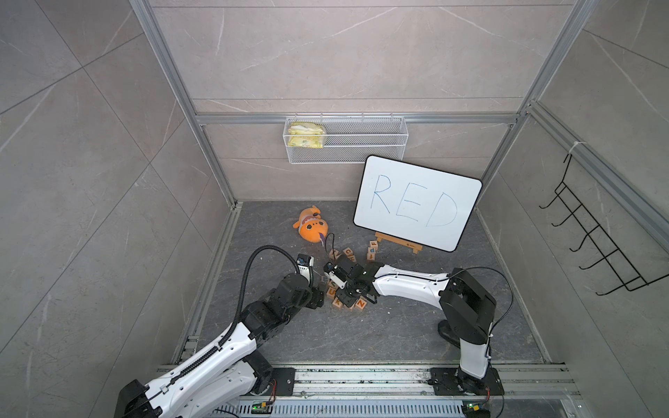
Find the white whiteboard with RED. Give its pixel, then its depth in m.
(397, 199), 0.973 m
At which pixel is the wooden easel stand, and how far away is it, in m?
(416, 247), 1.010 m
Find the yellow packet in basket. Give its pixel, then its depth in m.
(309, 135), 0.894 m
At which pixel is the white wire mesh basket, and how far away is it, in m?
(321, 138), 0.894 m
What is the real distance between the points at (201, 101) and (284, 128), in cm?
32.0
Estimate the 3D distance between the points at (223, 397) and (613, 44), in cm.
126.8
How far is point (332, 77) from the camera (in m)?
0.843
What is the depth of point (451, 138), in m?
1.013
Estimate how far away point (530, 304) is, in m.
0.926
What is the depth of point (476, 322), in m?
0.488
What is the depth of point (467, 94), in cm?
88.9
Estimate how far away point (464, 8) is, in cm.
71.0
